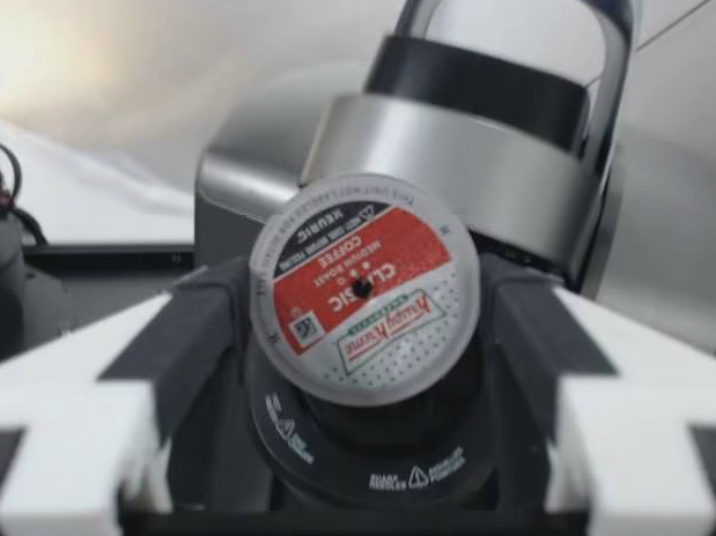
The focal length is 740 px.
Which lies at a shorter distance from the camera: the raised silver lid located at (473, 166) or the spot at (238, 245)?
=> The raised silver lid located at (473, 166).
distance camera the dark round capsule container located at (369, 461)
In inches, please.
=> It's 9.2 inches away.
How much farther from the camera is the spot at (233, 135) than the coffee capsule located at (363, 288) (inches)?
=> Roughly 8.5 inches farther from the camera.
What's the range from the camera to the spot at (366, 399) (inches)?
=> 4.8 inches.
